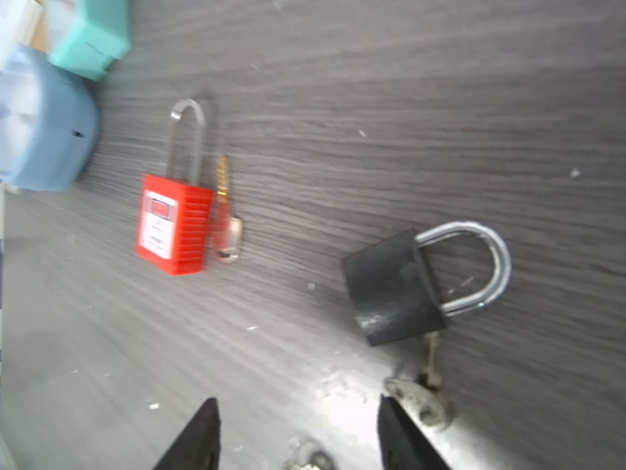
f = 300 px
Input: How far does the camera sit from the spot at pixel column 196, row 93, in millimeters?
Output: 172 millimeters
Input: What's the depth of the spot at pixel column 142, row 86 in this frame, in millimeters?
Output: 203 millimeters
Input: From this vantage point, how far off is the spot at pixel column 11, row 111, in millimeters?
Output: 239 millimeters
